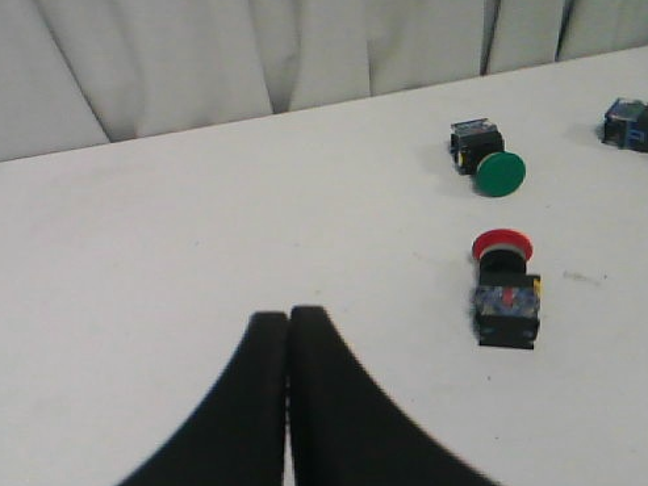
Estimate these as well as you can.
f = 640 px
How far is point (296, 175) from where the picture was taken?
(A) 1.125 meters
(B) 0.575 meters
(B)
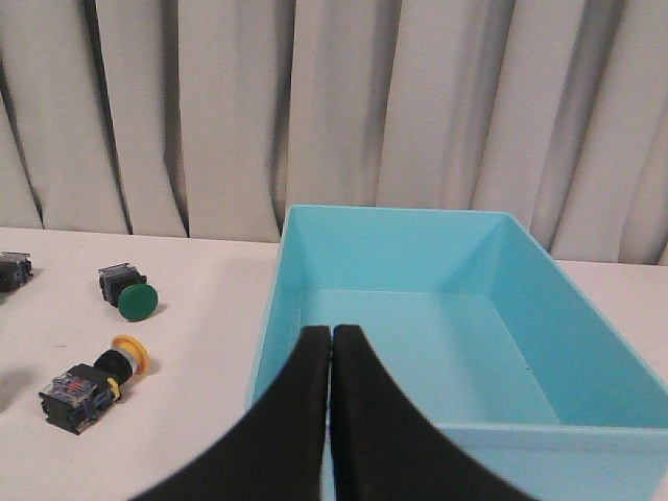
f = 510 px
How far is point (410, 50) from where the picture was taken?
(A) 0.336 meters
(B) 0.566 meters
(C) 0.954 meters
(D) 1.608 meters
(B)
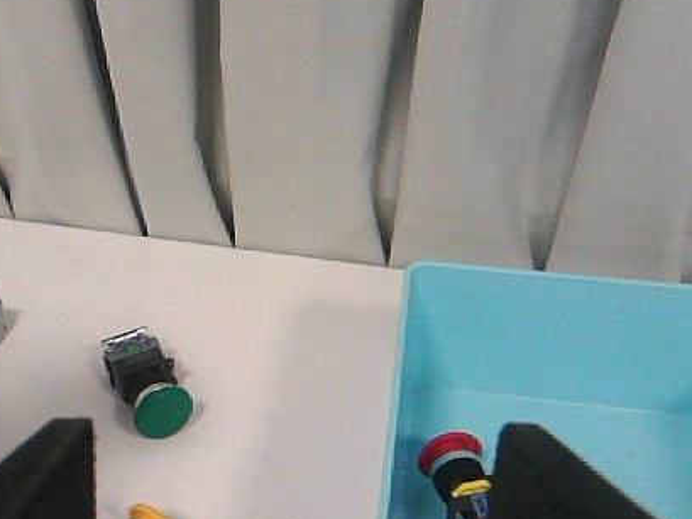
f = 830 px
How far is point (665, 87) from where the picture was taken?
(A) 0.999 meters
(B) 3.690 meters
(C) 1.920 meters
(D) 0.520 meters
(D)
